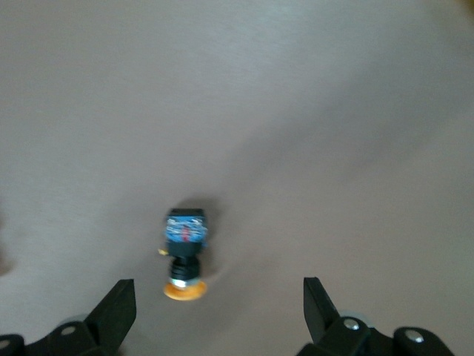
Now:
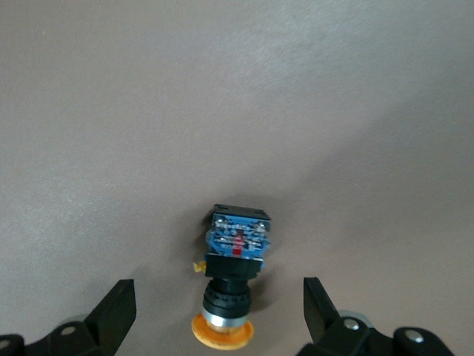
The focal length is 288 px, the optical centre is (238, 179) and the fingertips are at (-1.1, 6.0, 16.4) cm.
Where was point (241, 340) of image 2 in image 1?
[197, 293]
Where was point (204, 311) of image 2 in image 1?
[170, 278]
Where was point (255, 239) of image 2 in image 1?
[196, 229]
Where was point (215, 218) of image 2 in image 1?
[168, 219]
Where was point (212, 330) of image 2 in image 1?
[177, 290]
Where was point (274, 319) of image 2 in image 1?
[222, 278]
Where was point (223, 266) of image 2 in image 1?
[178, 248]
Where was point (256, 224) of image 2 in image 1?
[195, 219]
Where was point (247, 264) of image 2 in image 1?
[193, 245]
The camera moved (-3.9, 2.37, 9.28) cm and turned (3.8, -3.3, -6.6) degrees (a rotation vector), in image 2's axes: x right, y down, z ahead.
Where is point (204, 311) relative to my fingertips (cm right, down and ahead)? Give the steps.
Match in image 1: (170, 278)
Lens distortion: small
Without the rotation = (170, 278) rotated by (-3.8, 3.3, 6.6) degrees = (174, 291)
Disparity in x = 174 - 204 = -30 px
Pixels from centre = 174 - 238 = -64 px
Depth = (focal length * move right - pixels from centre * move ahead) / disparity = (288 * (-3.9) - (-64) * 9.28) / (-30) = (-1123.2 - (-593.92)) / (-30) = -529.28 / (-30) = 17.6 cm
Right of the camera = (x - centre x) * depth / focal length = (204 - 238) * 17.6 / 288 = -2.1 cm
Down from the camera = (y - centre y) * depth / focal length = (311 - 179) * 17.6 / 288 = 8.1 cm
From the fingertips = (right, down, depth) - fingertips = (-2.1, 8.1, 17.6) - (-1.1, 6.0, 16.4) = (-1.0, 2.1, 1.2) cm
Between the fingers? no
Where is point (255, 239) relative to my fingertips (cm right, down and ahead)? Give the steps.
Match in image 1: (196, 229)
Lens distortion: small
Without the rotation = (196, 229) rotated by (-3.8, 3.3, 6.6) degrees = (206, 244)
Disparity in x = 206 - 255 = -49 px
Pixels from centre = 206 - 238 = -32 px
Depth = (focal length * move right - pixels from centre * move ahead) / disparity = (288 * (-3.9) - (-32) * 9.28) / (-49) = (-1123.2 - (-296.96)) / (-49) = -826.24 / (-49) = 16.9 cm
Right of the camera = (x - centre x) * depth / focal length = (255 - 238) * 16.9 / 288 = 1.0 cm
Down from the camera = (y - centre y) * depth / focal length = (239 - 179) * 16.9 / 288 = 3.5 cm
From the fingertips = (right, down, depth) - fingertips = (1.0, 3.5, 16.9) - (-1.1, 6.0, 16.4) = (2.1, -2.5, 0.5) cm
Between the fingers? no
